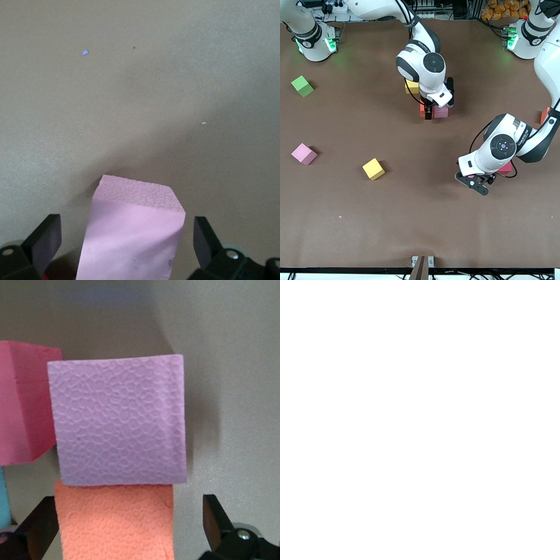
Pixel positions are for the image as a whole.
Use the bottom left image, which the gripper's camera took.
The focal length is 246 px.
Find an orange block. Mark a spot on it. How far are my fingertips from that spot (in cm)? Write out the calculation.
Where the fingertips would meet: at (131, 498), depth ~ 16.4 cm
Orange block: at (114, 521), depth ~ 11.6 cm
Ahead = object depth - fingertip depth = 11.6 - 16.4 = -4.8 cm
Right of the fingertips ~ -0.5 cm
Down from the fingertips ~ -0.6 cm
Straight-line distance = sqrt(ahead**2 + right**2 + down**2) = sqrt((-4.8)**2 + (-0.5)**2 + (-0.6)**2) = 4.9 cm
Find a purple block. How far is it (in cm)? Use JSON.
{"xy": [117, 420], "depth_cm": 10.7}
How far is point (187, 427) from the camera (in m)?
0.172
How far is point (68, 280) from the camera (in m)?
0.159
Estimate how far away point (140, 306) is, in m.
0.159
